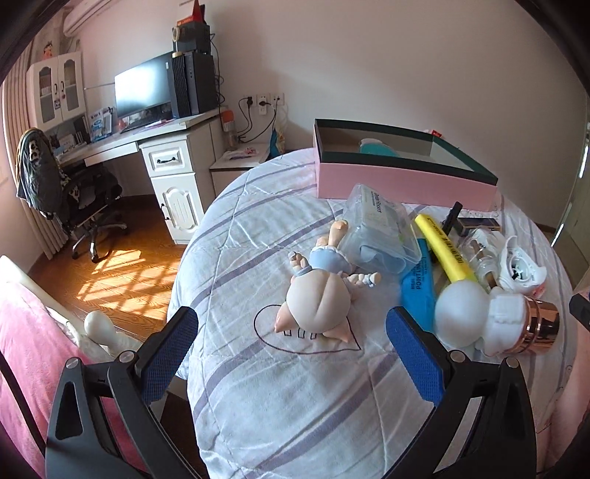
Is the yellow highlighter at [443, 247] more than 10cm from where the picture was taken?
Yep
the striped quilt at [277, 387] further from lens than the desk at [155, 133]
Nope
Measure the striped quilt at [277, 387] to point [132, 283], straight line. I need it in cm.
130.8cm
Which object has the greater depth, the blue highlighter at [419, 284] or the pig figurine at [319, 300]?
The blue highlighter
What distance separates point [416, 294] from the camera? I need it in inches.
5.5in
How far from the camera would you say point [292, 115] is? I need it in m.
1.264m
